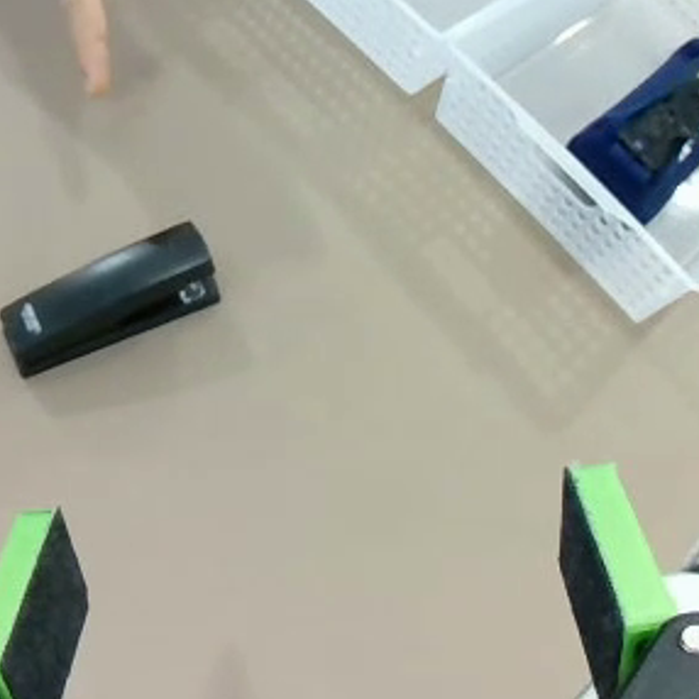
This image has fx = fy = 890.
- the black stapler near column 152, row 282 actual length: 4.5 inches
